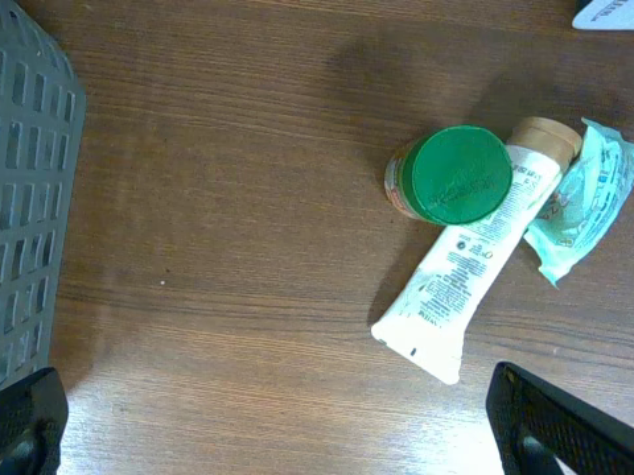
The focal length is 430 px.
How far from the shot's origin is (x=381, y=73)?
0.36m

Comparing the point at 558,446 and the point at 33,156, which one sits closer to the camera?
the point at 558,446

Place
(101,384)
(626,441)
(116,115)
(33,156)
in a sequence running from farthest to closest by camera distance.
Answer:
(101,384) → (116,115) → (33,156) → (626,441)

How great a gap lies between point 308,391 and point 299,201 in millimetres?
169

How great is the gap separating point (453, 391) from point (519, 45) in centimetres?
29.9

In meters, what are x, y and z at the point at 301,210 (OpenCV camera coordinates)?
(-0.014, -0.023, 0.365)

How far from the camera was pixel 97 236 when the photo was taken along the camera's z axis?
13.99 inches

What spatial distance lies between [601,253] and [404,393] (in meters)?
0.21

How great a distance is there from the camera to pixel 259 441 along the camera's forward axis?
384mm

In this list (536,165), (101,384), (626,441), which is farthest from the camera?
(101,384)

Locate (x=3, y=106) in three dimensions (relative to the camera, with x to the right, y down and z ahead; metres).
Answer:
(-0.170, -0.071, 0.217)

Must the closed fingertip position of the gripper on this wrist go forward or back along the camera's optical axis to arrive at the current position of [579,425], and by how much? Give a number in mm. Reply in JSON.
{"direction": "back", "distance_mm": 21}

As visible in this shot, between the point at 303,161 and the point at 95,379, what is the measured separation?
26.7 cm

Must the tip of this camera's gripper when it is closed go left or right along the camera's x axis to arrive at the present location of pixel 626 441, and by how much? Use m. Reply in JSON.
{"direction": "right", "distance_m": 0.056}

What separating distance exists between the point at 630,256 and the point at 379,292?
0.711ft

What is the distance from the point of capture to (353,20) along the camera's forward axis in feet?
1.16

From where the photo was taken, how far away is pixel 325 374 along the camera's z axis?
15.00 inches

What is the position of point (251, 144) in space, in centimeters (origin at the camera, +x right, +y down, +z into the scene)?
(-5.5, -7.8, 35.7)

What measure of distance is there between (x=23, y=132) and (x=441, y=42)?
1.039ft

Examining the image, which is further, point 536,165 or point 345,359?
point 345,359

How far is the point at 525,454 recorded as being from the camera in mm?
86

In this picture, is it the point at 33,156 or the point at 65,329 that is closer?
the point at 33,156

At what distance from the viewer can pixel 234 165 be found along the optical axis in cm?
35.7

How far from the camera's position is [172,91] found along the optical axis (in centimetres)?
34.8

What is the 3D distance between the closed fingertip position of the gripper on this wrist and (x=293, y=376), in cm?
29.9

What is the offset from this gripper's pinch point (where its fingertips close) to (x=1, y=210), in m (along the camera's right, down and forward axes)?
(-0.176, -0.050, 0.141)

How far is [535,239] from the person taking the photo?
343mm
